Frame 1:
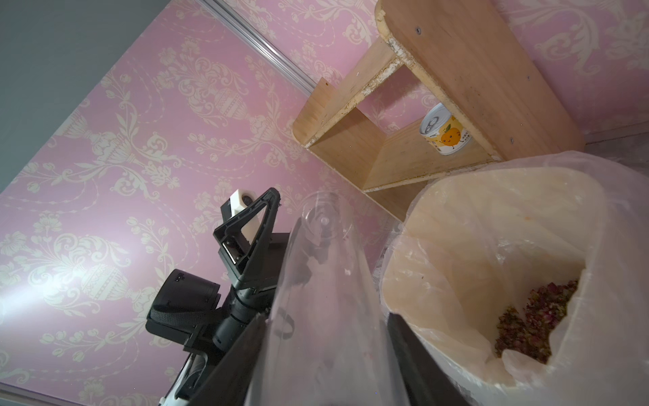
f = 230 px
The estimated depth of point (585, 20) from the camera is 34.1 centimeters.
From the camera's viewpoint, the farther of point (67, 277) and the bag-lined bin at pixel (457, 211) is point (67, 277).
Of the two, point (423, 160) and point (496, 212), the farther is point (423, 160).
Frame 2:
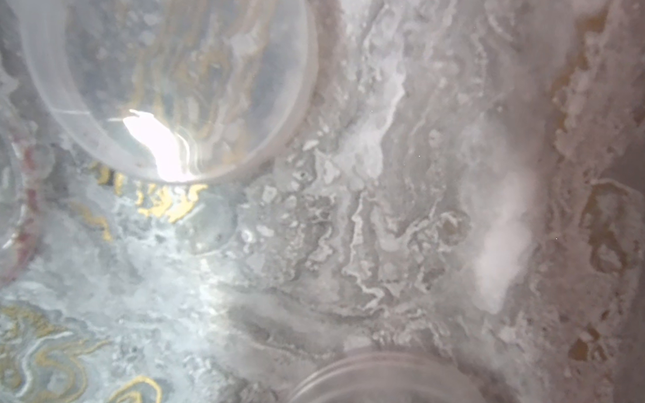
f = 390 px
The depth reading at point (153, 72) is 9.6 centimeters.
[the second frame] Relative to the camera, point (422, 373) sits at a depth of 9.4 centimeters.
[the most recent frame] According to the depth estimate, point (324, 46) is 9.1 centimeters from the camera.
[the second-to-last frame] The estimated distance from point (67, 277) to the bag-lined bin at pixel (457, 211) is 87.7 centimeters.
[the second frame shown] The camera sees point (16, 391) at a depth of 10.6 centimeters.
